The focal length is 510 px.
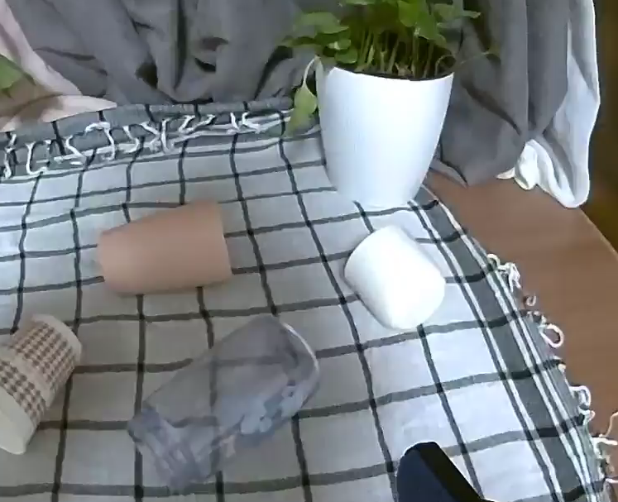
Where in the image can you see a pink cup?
[165, 247]

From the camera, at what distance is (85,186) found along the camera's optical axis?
1.816 ft

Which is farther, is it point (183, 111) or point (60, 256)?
point (183, 111)

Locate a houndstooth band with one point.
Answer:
[16, 380]

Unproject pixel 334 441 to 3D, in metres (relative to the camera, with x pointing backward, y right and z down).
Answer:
(-0.338, 0.022, 0.130)

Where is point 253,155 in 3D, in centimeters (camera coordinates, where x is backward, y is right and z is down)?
(-60.8, -6.4, -11.6)

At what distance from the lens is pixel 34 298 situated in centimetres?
41.8

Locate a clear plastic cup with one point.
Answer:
(223, 400)

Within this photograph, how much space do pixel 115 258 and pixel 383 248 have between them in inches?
8.49

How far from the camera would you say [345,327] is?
416 millimetres

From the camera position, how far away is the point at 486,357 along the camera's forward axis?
0.40m

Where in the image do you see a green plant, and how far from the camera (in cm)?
[385,115], 45.7 cm

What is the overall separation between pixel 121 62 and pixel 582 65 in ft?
1.75

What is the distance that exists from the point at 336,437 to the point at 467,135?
39.0 centimetres

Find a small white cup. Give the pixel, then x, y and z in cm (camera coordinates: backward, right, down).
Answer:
(393,276), at (-39.2, 6.6, 1.9)

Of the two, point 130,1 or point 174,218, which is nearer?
point 174,218

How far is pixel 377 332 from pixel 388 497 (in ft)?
0.46

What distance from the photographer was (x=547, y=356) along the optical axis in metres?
0.40

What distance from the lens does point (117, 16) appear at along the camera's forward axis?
0.50m

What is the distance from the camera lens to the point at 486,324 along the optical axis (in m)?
0.42

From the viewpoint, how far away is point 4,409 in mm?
273

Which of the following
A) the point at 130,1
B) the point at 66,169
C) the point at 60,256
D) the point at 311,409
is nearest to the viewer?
the point at 311,409
